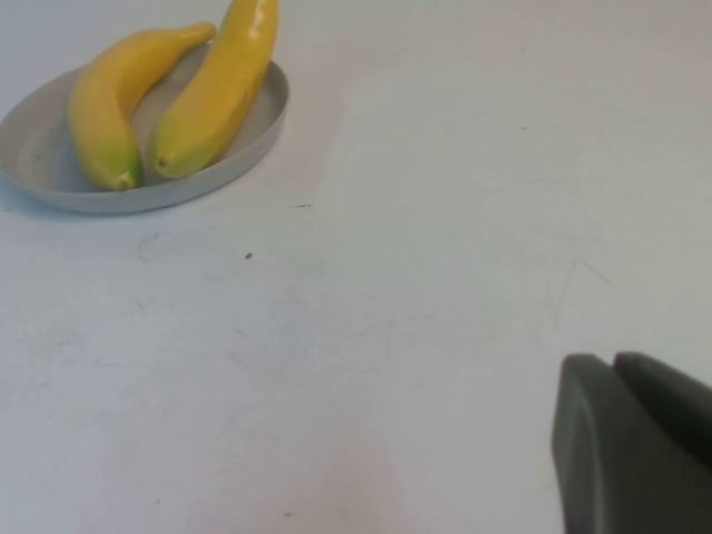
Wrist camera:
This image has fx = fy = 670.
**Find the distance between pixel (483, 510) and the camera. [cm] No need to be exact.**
It's 24 centimetres away.

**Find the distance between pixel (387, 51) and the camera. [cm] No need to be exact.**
It's 52 centimetres away.

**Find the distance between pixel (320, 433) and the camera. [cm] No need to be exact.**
It's 27 centimetres away.

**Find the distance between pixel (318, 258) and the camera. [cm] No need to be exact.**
It's 35 centimetres away.

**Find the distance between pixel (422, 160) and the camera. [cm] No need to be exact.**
It's 40 centimetres away.

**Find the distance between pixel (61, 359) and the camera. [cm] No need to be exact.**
It's 31 centimetres away.

